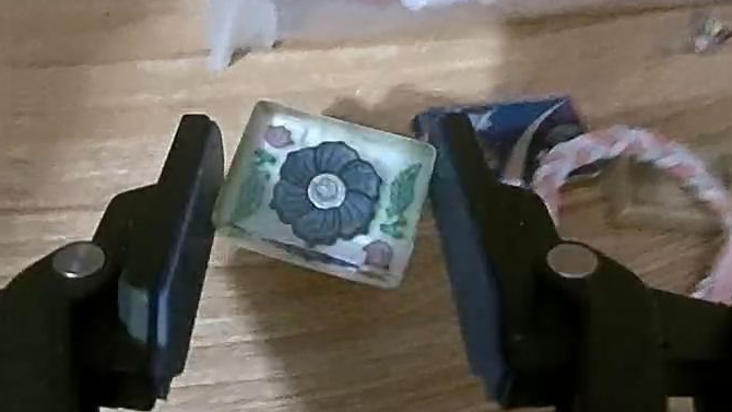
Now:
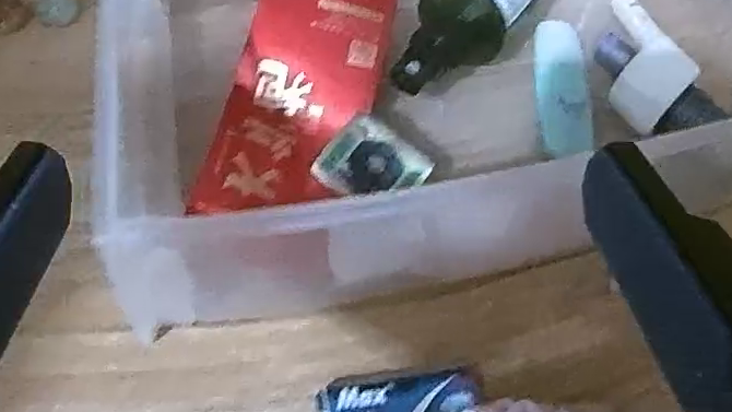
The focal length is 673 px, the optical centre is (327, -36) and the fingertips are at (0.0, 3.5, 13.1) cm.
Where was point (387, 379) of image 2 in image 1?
[487, 107]
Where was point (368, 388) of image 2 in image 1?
[470, 113]
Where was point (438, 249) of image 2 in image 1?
out of view
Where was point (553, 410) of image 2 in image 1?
[666, 143]
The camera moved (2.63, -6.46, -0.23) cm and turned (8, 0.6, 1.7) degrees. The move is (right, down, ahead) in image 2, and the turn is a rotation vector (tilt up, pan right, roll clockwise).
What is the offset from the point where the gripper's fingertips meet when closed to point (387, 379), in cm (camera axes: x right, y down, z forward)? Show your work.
Same point in image 1: (487, 107)
Lens distortion: too large to triangulate
Depth ≈ 17.8 cm
Right of the camera ≈ 1.8 cm
Down from the camera ≈ 12.8 cm
From the fingertips = (right, down, depth) - fingertips = (1.8, 12.8, 17.8) - (0.0, 3.5, 13.1) = (1.8, 9.3, 4.7) cm
Would the fingertips close on that exact spot? no
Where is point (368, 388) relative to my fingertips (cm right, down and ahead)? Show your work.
Same point in image 1: (470, 113)
Lens distortion: too large to triangulate
Depth ≈ 17.5 cm
Right of the camera ≈ 1.2 cm
Down from the camera ≈ 12.9 cm
From the fingertips = (right, down, depth) - fingertips = (1.2, 12.9, 17.5) - (0.0, 3.5, 13.1) = (1.2, 9.4, 4.4) cm
Would the fingertips close on that exact spot? no
